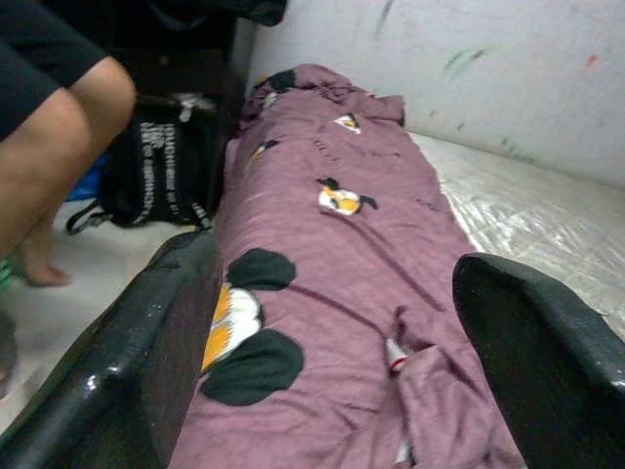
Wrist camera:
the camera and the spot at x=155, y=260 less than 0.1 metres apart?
Yes.

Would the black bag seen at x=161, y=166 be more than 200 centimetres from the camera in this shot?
No.

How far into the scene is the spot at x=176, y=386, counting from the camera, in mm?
72 millimetres.

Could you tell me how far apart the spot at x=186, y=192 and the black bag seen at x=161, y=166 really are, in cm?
10.6 centimetres.

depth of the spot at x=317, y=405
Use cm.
35.5 centimetres.

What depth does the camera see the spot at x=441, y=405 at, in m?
0.322 metres.

